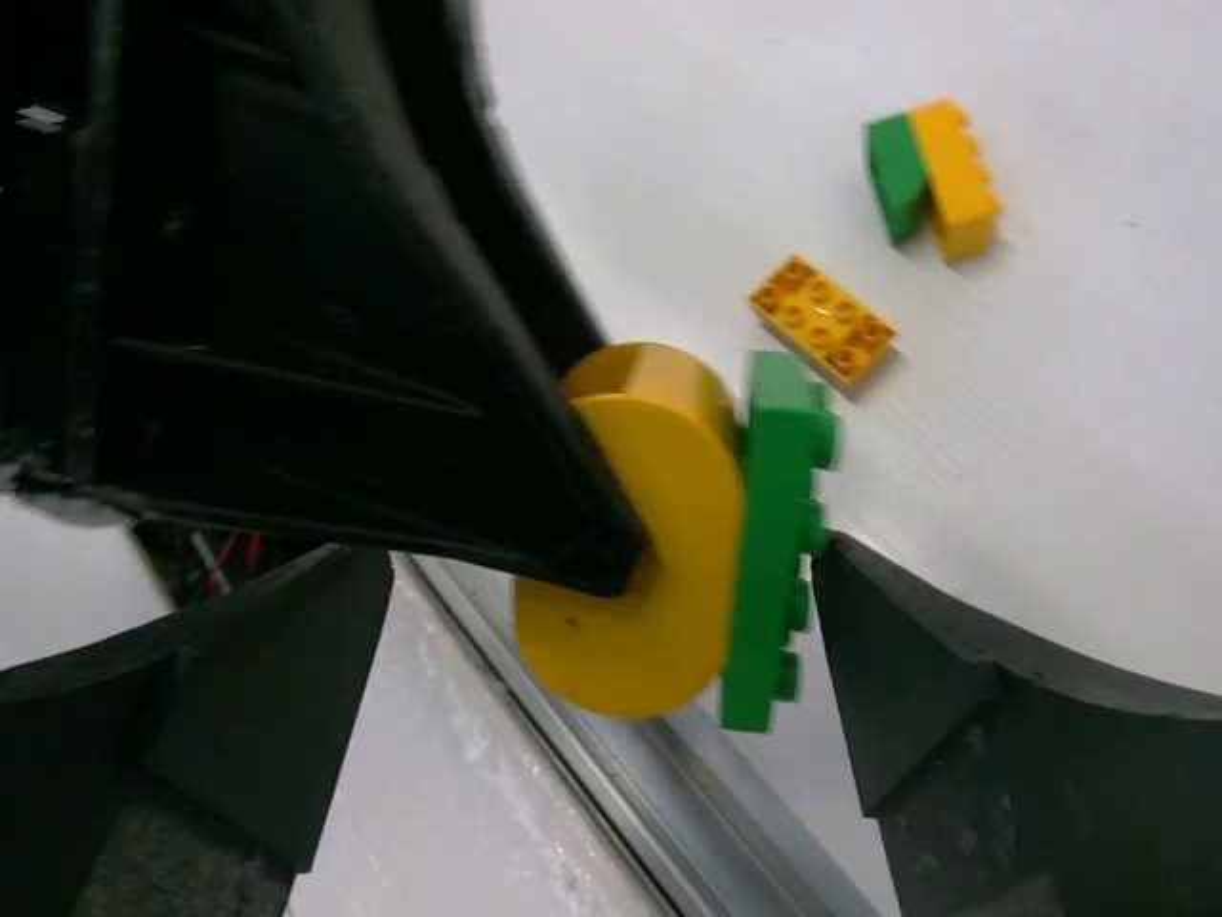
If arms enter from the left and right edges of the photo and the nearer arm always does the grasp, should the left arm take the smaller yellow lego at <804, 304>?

no

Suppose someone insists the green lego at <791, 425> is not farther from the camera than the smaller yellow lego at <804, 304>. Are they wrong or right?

right

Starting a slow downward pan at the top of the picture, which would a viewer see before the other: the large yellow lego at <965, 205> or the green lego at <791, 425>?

the large yellow lego

